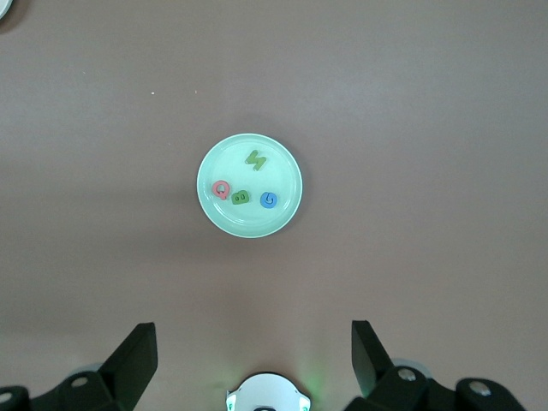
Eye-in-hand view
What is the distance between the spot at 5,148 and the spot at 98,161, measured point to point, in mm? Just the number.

191

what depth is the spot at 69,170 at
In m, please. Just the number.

0.657

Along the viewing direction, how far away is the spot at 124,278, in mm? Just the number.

700

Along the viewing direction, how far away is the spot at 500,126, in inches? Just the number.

23.7

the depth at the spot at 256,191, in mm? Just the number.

645

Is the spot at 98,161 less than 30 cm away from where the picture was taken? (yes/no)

No.

